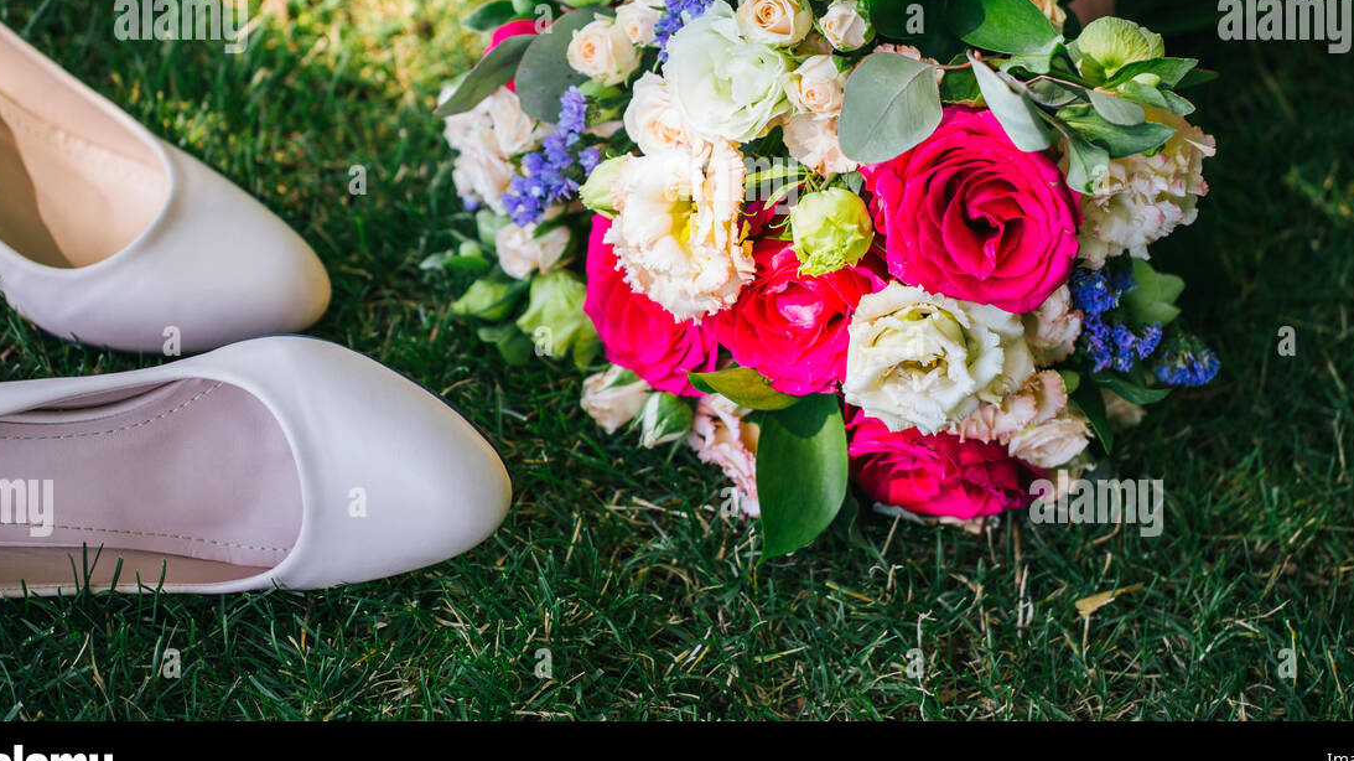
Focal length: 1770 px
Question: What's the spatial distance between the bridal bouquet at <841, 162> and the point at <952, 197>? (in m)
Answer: 0.041

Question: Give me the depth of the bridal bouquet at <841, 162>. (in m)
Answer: 0.592

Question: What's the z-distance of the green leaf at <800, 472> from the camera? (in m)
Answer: 0.655

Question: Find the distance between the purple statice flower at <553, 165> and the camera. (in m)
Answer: 0.654

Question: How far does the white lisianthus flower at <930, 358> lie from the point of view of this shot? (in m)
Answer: 0.588

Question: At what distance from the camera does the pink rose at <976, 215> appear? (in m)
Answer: 0.572

